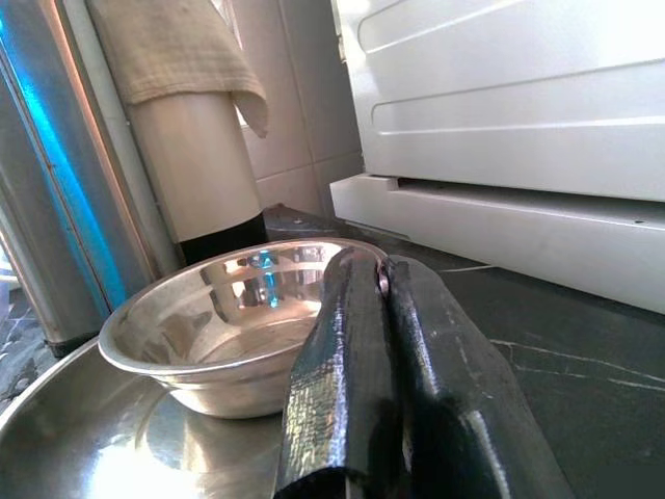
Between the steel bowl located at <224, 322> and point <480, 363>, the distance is 8.2 in.
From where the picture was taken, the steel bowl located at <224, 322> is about 9.8 in away.
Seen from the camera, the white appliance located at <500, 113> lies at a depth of 12.1 in.
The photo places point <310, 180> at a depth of 26.3 in.
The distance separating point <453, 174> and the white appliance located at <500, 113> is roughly 3.0 in.
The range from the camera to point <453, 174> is 14.8 in.
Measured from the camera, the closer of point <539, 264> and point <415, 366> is point <415, 366>.
